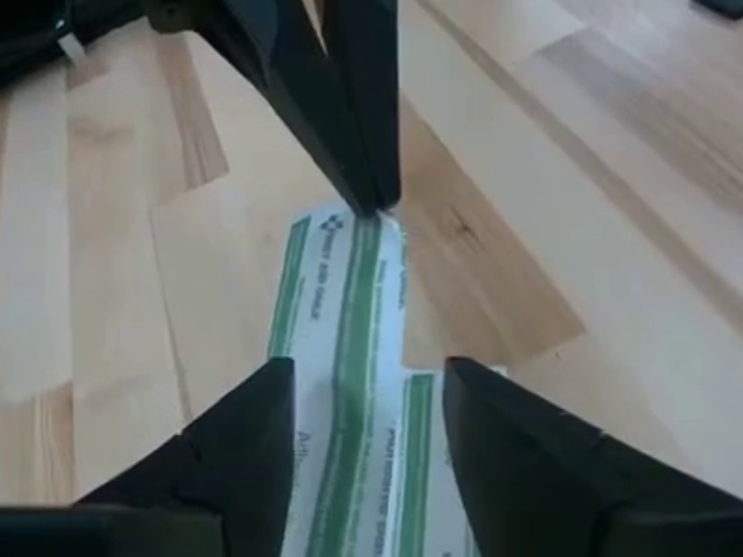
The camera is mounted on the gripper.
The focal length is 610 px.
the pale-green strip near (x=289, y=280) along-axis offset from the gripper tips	3 centimeters
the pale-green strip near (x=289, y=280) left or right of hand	left
